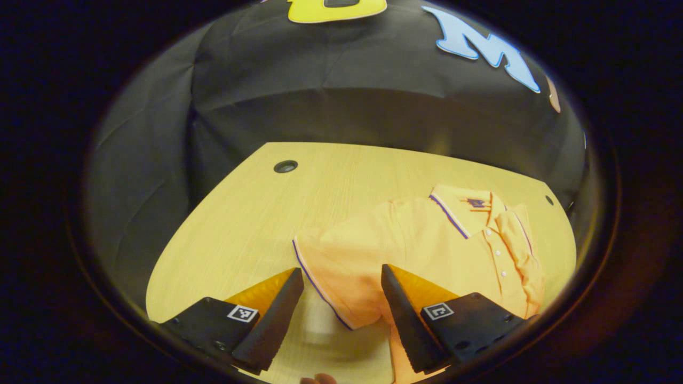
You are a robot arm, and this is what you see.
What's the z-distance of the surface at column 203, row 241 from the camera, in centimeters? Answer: Roughly 20.9 cm from the viewpoint.
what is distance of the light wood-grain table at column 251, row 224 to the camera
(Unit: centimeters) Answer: Estimated at 25.0 cm.
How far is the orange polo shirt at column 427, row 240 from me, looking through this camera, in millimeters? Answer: It's roughly 221 mm from the lens.
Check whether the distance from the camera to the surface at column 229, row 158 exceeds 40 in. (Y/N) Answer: N
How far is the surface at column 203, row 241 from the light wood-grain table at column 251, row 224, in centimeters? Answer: 10.1 cm
